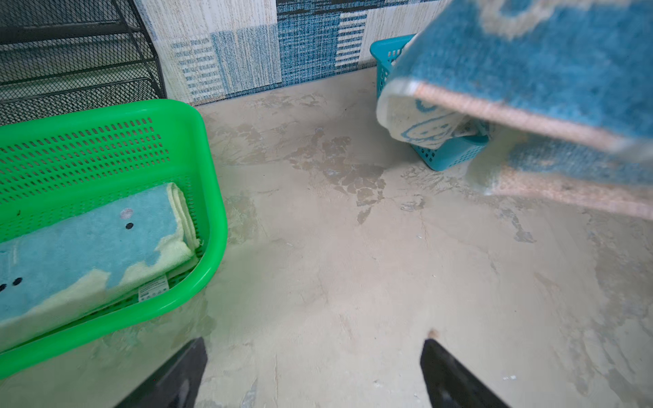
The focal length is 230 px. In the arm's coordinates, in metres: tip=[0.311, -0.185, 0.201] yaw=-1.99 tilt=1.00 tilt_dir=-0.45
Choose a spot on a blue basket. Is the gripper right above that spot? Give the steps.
Blue basket: pixel (459, 149)
Spot straight below the gripper: (304, 337)
Gap right in the picture ≈ 0.224 m
Gap up in the picture ≈ 0.219 m
Picture right, in the arm's axes = (cos(yaw), sin(yaw)) = (cos(-1.99), sin(-1.99)) = (-0.407, -0.913)
Picture up, in the arm's axes = (-sin(yaw), cos(yaw)) = (0.913, -0.407)
Move = gap right × picture right + gap up × picture up = 0.224 × (-0.407, -0.913) + 0.219 × (0.913, -0.407) = (0.109, -0.294) m
New position = tip + move = (0.311, -0.185) + (0.109, -0.294) = (0.420, -0.479) m
Distance to move = √(0.109² + (-0.294)²) = 0.314 m
Lined up (within 0.02 m)? 0.314 ≥ 0.02, so no
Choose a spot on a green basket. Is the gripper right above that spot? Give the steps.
Green basket: pixel (80, 159)
Spot straight below the gripper: (304, 337)
Gap right in the picture ≈ -0.305 m
Gap up in the picture ≈ 0.199 m
Picture right, in the arm's axes = (cos(yaw), sin(yaw)) = (cos(-1.99), sin(-1.99)) = (-0.407, -0.913)
Picture up, in the arm's axes = (-sin(yaw), cos(yaw)) = (0.913, -0.407)
Move = gap right × picture right + gap up × picture up = -0.305 × (-0.407, -0.913) + 0.199 × (0.913, -0.407) = (0.306, 0.197) m
New position = tip + move = (0.311, -0.185) + (0.306, 0.197) = (0.617, 0.012) m
Distance to move = √(0.306² + 0.197²) = 0.364 m
Lined up (within 0.02 m)? 0.364 ≥ 0.02, so no
